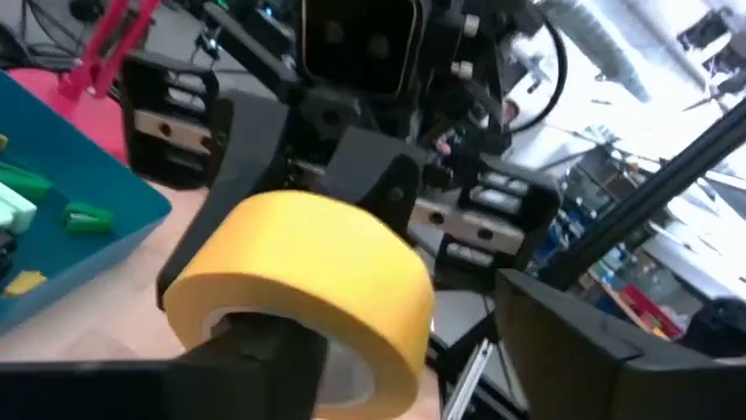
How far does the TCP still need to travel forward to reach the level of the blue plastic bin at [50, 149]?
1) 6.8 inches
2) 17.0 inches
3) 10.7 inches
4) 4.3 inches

3) 10.7 inches

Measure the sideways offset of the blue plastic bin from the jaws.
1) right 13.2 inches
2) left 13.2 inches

2) left 13.2 inches

